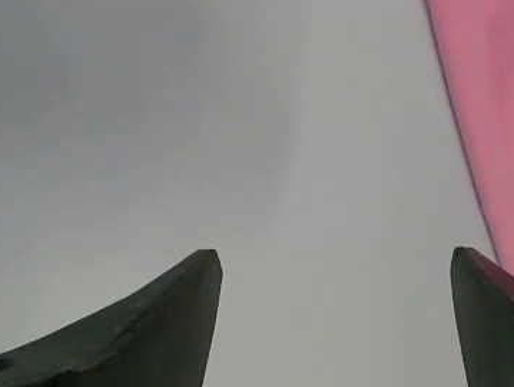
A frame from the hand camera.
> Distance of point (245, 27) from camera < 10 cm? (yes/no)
No.
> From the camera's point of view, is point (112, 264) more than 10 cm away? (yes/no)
Yes.
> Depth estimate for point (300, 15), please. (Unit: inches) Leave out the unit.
8.7
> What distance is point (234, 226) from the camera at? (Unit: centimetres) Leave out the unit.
22.6
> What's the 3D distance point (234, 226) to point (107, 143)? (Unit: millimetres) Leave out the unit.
56
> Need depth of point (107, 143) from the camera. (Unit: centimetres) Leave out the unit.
20.4
